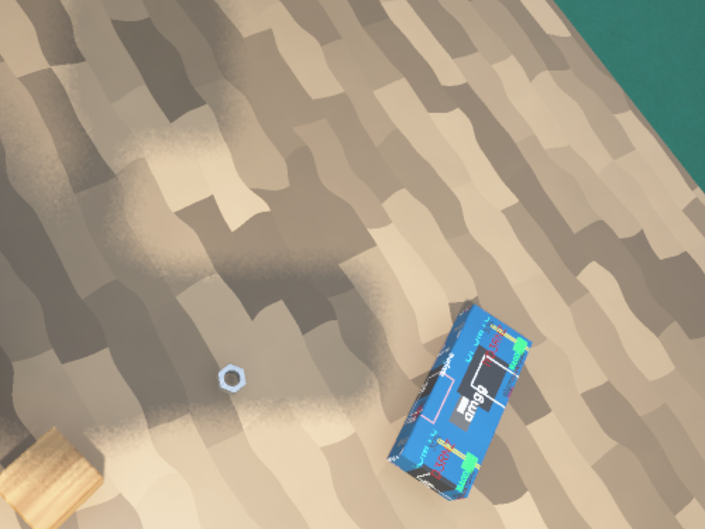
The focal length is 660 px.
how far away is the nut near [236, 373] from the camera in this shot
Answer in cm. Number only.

40.9

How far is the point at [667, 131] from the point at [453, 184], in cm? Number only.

180.6

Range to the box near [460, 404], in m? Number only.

0.430

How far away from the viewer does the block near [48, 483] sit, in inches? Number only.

12.5

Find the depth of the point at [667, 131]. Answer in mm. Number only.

2092

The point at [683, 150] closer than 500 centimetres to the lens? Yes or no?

yes

